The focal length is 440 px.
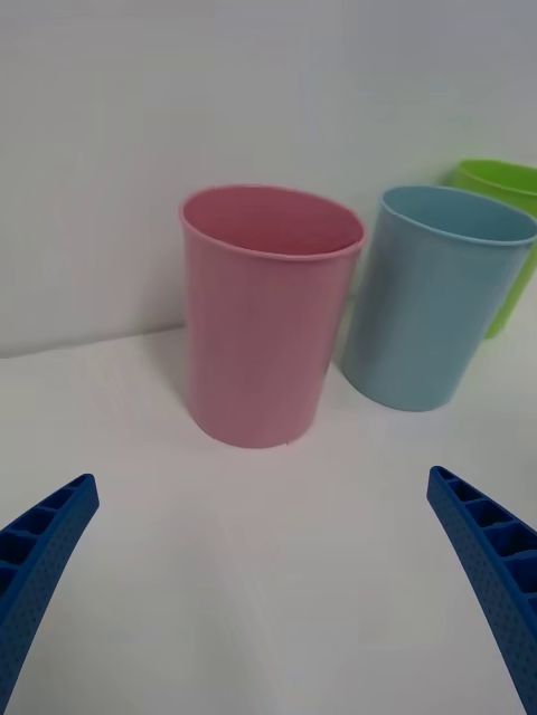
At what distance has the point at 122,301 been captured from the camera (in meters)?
0.560

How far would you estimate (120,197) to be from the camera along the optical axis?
48.1cm

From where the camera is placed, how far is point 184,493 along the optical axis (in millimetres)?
417

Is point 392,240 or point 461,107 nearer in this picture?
point 392,240

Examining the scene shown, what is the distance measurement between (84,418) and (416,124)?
0.555 meters

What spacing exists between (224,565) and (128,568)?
0.078 meters

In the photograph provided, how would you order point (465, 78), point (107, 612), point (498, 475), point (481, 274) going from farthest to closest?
point (465, 78), point (498, 475), point (481, 274), point (107, 612)

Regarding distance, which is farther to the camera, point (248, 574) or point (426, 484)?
point (426, 484)

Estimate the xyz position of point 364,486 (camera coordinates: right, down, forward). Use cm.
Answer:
(9.8, 12.8, 44.3)

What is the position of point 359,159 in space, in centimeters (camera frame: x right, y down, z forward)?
(12.1, -26.3, 57.3)

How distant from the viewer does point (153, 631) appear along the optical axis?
31.9 cm

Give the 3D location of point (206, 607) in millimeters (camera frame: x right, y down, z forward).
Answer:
(-46, 191, 336)

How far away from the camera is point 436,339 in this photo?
0.470 metres

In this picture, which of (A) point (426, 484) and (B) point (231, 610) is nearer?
(B) point (231, 610)

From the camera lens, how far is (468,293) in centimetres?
43.0

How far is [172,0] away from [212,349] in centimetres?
31.9

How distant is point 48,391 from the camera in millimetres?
504

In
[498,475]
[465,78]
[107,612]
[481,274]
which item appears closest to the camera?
[107,612]

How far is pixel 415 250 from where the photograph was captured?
419mm

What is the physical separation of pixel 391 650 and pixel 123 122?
52.5 centimetres

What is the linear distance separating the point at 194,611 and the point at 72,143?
44.1cm

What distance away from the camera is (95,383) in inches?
20.51

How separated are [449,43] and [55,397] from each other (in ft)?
2.060
